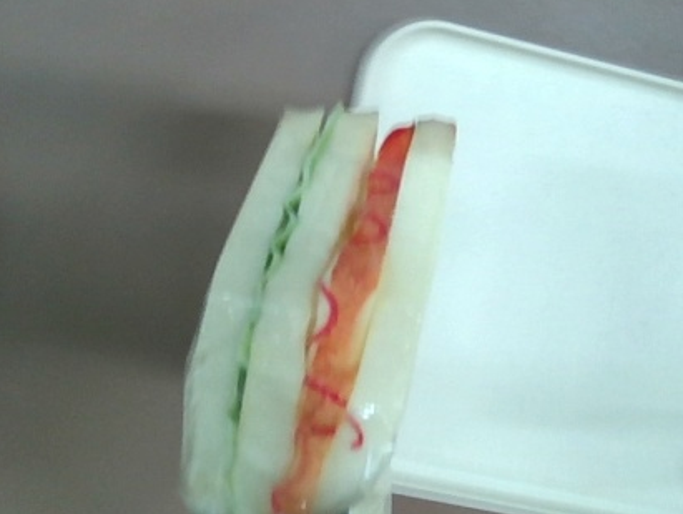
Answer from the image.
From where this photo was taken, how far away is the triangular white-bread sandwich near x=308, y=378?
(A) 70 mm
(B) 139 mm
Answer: (B)
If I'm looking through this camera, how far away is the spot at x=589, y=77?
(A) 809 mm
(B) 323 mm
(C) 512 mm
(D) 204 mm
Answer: (B)
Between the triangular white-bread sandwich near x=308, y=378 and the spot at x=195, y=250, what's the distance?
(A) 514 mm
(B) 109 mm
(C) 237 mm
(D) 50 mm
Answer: (C)
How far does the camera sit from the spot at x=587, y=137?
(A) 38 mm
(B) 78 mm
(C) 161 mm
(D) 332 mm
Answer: (D)
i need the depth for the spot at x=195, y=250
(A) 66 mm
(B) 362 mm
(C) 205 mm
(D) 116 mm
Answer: (B)
